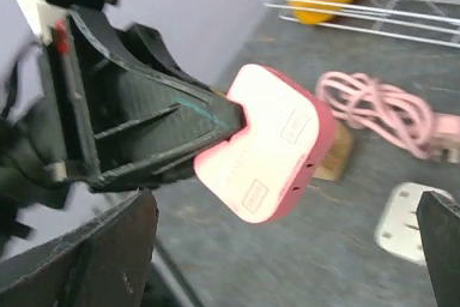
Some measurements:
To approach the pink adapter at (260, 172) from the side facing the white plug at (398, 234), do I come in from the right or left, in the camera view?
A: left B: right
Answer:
B: right
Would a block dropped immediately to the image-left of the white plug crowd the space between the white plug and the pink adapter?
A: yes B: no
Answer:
A: yes
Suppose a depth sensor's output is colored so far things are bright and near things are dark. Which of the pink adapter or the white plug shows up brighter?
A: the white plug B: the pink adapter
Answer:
A: the white plug
